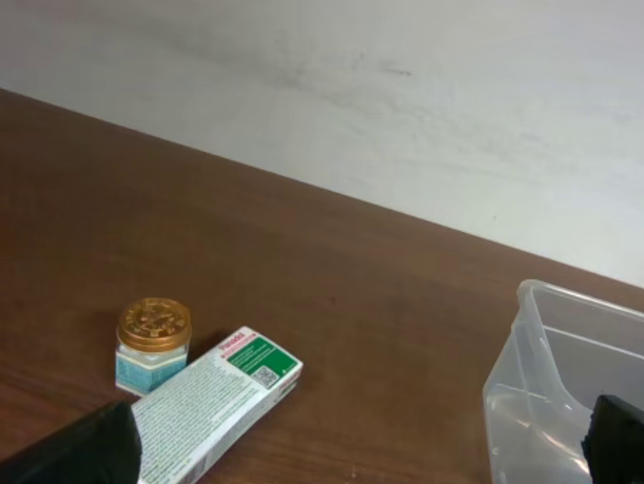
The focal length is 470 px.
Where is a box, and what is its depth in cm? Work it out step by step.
Position in the image: (196, 414)
Edge pixels: (168, 383), (229, 446)
Size in the image = √((229 − 168)² + (446 − 383)²) = 88 px
Physical size ≈ 4.9 cm
Depth = focal length × physical size / size in the image = 470 × 4.9 / 88 = 26.2 cm
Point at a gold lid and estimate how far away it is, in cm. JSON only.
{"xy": [155, 322], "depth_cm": 26.6}
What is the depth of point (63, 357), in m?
0.289
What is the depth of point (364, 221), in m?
0.581
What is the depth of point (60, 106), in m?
0.622
